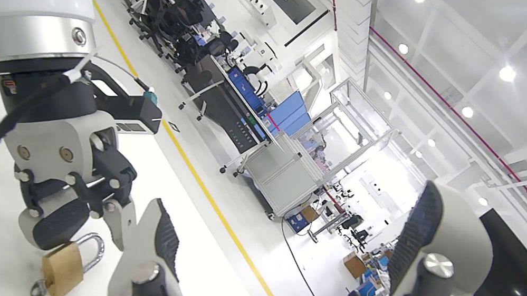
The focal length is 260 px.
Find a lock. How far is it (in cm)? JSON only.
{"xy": [62, 266], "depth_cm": 21.2}
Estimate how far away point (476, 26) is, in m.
3.36
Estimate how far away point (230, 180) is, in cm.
305.9
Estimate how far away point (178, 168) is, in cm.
213.1
